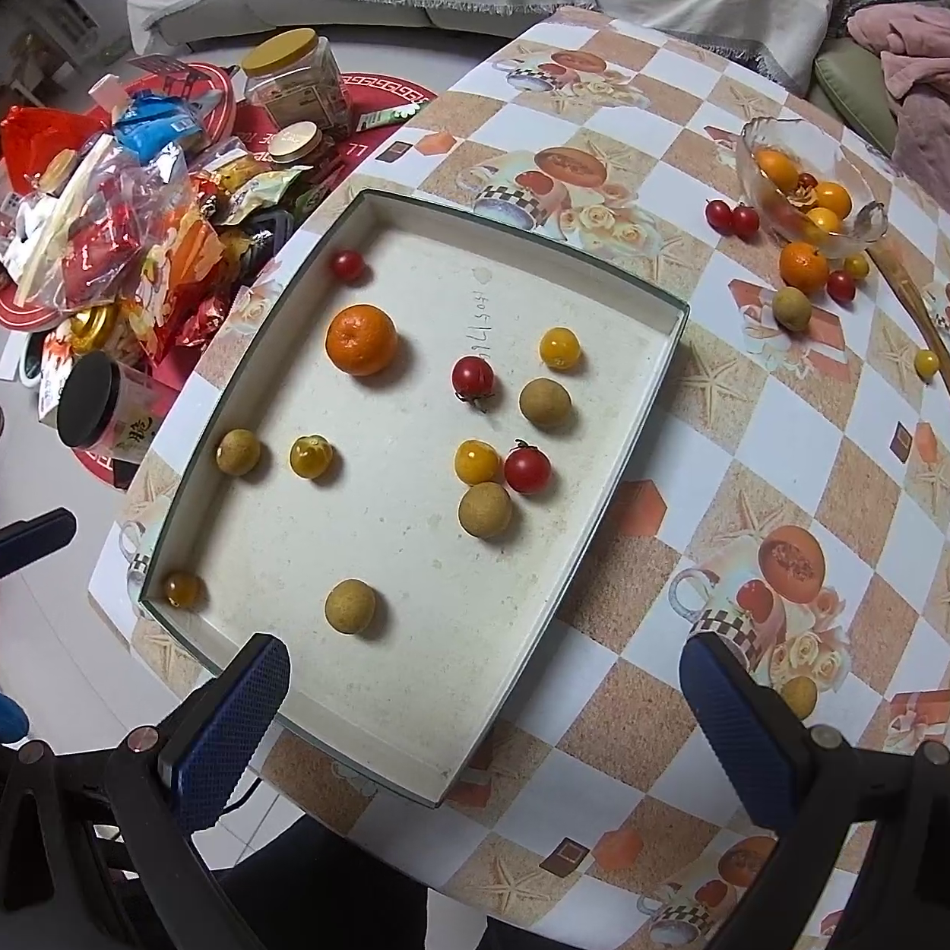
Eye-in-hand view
> The red cherry tomato at column 526, row 468: how wide? Reply in plain English.
A grasp on the red cherry tomato at column 526, row 468 requires a jaw opening of about 2.3 cm.
> I'd like to know the distance between the tan round fruit at column 353, row 602 and the red cherry tomato at column 526, row 468. Reply in plain English.
In the real scene, the tan round fruit at column 353, row 602 and the red cherry tomato at column 526, row 468 are separated by 10.7 cm, point to point.
> From where this photo was taken, how far away is the red cherry tomato at column 526, row 468? Reply in plain English.
Relative to the camera, the red cherry tomato at column 526, row 468 sits at a depth of 22.3 cm.
